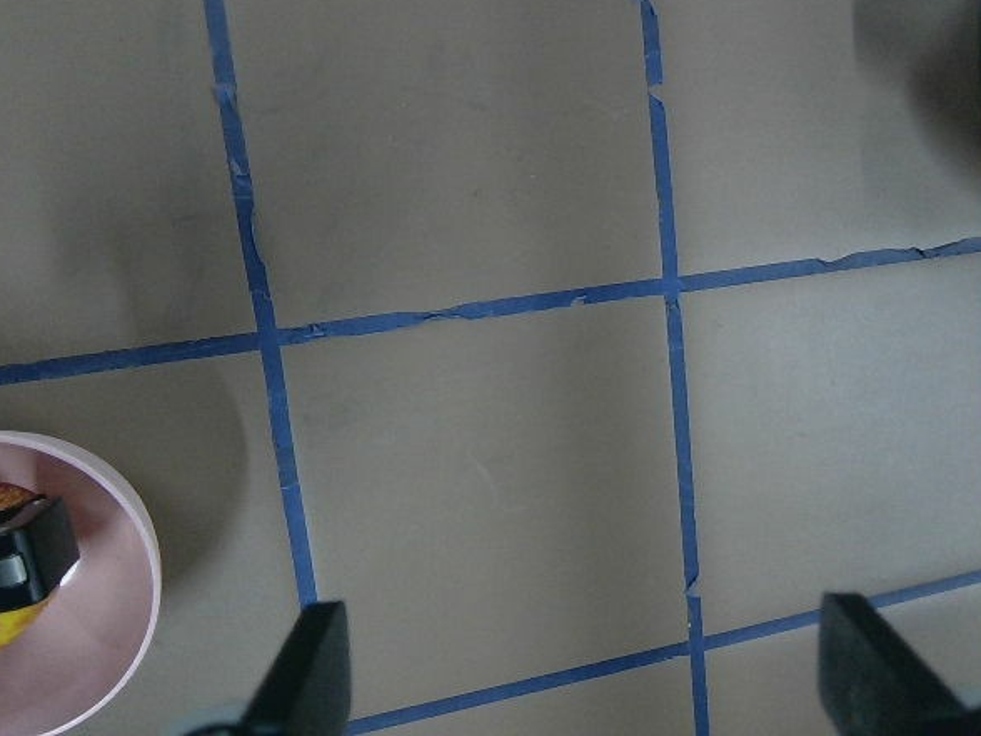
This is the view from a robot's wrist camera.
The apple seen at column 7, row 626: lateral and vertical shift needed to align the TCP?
Left by 9.7 inches / down by 3.6 inches
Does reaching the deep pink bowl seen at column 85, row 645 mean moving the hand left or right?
Left
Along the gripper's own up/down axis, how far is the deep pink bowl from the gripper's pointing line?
Down by 4.8 inches
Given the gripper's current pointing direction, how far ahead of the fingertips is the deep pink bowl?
8.8 inches
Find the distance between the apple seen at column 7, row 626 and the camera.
13.7 inches
